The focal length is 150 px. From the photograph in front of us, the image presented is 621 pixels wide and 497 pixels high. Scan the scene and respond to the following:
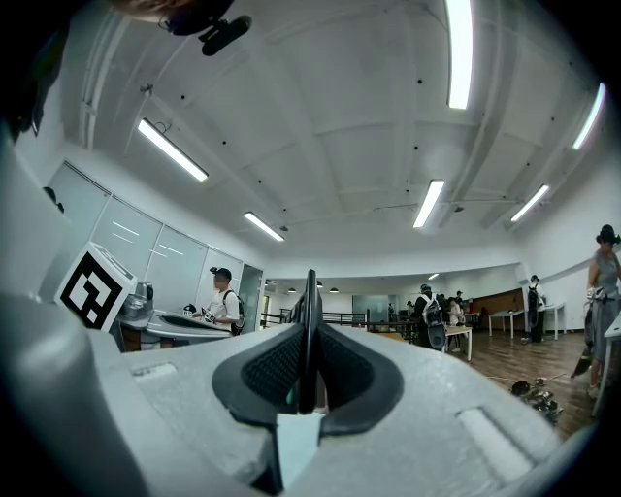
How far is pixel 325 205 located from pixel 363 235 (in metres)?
1.424

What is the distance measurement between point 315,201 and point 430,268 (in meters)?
3.310

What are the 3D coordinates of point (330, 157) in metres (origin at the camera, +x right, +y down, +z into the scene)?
(0.307, -1.589, 2.258)

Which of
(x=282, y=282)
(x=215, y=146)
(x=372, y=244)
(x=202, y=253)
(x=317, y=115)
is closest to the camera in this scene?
(x=317, y=115)

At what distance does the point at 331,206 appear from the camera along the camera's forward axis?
343.1cm

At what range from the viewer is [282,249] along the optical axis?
4688 mm

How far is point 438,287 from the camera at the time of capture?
5.289 metres

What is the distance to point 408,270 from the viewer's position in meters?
3.282

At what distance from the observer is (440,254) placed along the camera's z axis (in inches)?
121.10

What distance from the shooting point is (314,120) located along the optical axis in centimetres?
168.6

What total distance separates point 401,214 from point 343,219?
1.491 meters

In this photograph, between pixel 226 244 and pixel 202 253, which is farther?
pixel 226 244

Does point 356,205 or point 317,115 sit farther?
point 356,205

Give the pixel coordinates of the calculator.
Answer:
(310, 311)

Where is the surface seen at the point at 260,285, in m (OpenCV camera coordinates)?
(-1.598, 1.102, 4.283)

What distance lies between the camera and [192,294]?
234.2cm

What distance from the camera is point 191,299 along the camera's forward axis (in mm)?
2309

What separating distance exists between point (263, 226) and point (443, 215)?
4.236m
